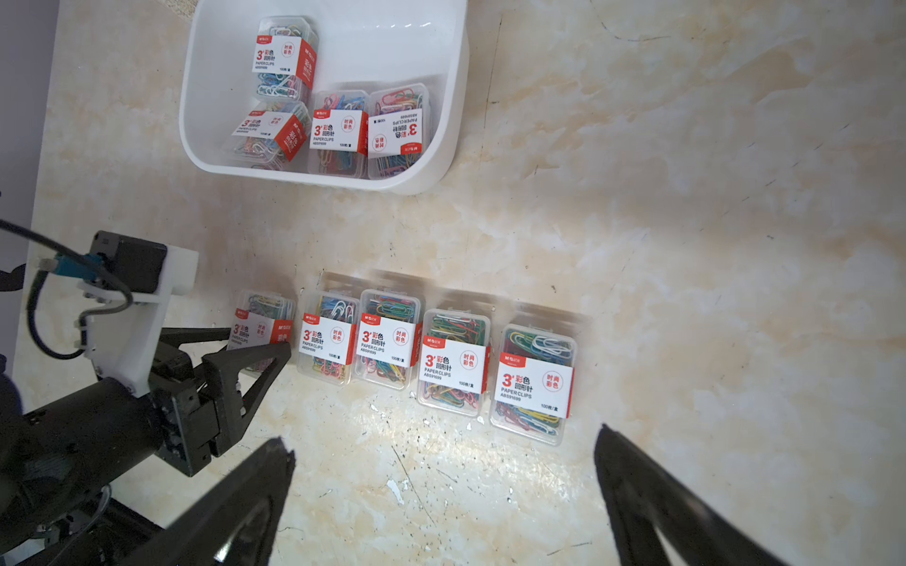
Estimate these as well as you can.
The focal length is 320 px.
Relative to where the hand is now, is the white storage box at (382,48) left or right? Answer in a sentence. Measured against the claw, the white storage box at (382,48) lies left.
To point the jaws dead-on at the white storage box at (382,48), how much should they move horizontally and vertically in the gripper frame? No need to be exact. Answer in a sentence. The alignment correction needed for the white storage box at (382,48) in the gripper's own frame is 6 cm left and 13 cm up.
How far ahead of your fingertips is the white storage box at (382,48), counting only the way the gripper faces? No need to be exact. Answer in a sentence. The fingertips would draw even with the white storage box at (382,48) after a forward move of 29 cm.
